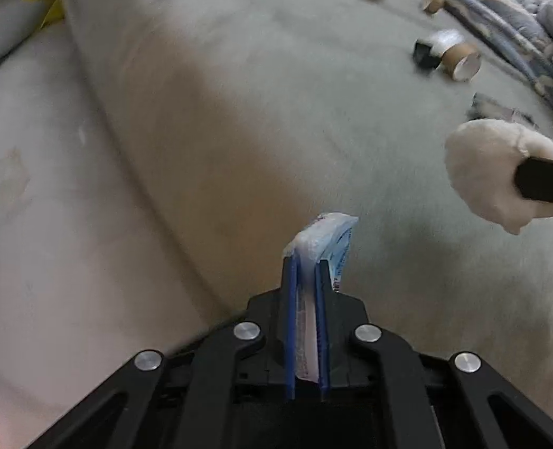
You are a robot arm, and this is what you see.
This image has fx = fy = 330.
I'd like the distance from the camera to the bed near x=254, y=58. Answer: The range from the camera to the bed near x=254, y=58 is 25 cm.
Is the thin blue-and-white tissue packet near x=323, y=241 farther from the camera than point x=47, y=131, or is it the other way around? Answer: As for the thin blue-and-white tissue packet near x=323, y=241 and point x=47, y=131, the farther away is point x=47, y=131.
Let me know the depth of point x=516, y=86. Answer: The range from the camera to point x=516, y=86 is 35 cm.
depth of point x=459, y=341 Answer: The distance from the camera to point x=459, y=341 is 17 cm.
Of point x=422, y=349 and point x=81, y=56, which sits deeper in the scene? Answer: Between point x=422, y=349 and point x=81, y=56, the more distant from the lens is point x=81, y=56.
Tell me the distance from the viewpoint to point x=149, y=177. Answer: From where the picture was taken, point x=149, y=177 is about 45 cm away.
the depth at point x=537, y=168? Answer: Point x=537, y=168 has a depth from the camera of 10 cm.
